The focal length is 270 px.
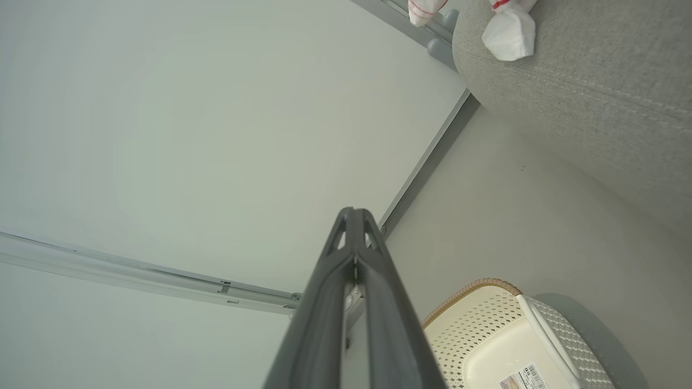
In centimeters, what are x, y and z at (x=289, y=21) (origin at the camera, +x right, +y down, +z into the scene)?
(-12.6, -39.1, 59.1)

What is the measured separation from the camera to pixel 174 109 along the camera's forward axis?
2.134ft

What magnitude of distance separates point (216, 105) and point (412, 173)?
585 mm

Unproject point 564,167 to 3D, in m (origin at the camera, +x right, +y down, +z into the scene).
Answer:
(0.416, -0.052, 0.492)

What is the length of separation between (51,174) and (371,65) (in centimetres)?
91.0

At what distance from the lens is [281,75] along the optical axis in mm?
647

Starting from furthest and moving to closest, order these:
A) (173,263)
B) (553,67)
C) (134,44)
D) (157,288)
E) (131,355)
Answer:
(173,263), (157,288), (131,355), (134,44), (553,67)

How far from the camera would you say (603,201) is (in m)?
0.418

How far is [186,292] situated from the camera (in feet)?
2.740

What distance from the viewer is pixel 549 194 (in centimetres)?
50.4

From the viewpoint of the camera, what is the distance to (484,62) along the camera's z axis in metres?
0.304

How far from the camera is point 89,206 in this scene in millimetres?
753

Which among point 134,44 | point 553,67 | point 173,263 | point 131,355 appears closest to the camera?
point 553,67

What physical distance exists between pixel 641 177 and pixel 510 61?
0.151m

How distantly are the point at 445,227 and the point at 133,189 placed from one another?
2.924 feet

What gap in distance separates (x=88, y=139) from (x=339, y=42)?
2.234ft

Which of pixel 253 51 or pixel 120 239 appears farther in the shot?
pixel 120 239

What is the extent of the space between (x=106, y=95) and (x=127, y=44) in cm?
13.7

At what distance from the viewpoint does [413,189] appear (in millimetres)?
926

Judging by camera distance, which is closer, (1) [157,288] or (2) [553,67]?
(2) [553,67]

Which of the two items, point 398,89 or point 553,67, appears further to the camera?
point 398,89

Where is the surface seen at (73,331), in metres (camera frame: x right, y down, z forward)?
(-0.685, 0.345, 0.629)

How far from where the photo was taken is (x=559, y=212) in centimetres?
47.6
